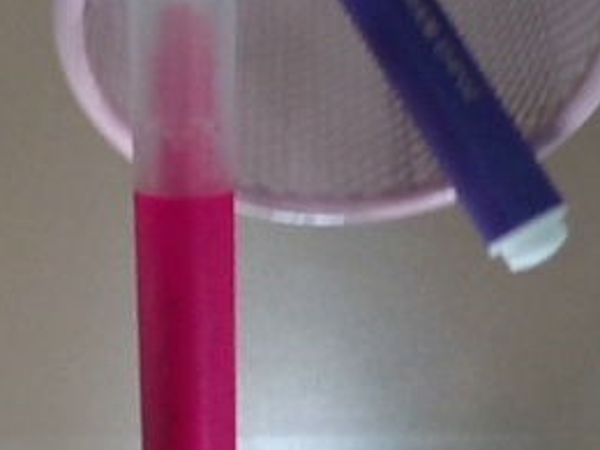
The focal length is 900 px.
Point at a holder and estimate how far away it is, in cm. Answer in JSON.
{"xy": [575, 88], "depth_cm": 14.4}
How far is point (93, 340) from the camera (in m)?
0.43
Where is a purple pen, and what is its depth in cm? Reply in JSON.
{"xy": [416, 35], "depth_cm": 14.3}
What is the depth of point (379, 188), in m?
0.19
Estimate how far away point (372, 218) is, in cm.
19.0
